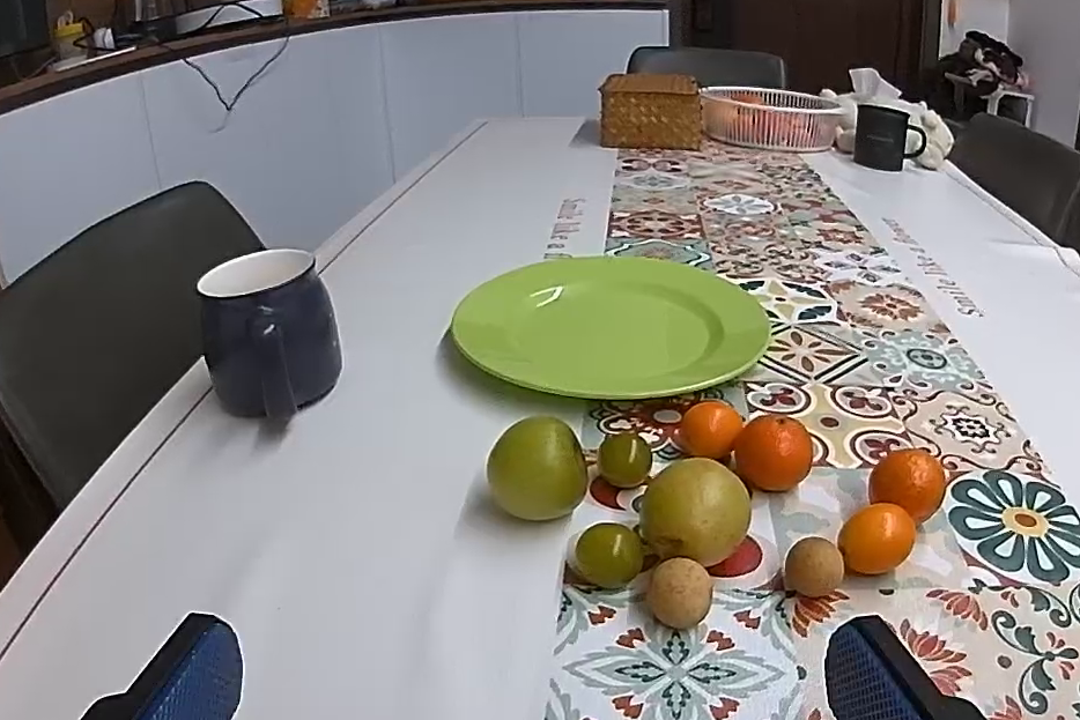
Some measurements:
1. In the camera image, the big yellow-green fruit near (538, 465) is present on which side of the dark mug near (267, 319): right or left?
right
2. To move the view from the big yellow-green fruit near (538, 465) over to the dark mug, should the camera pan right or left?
left
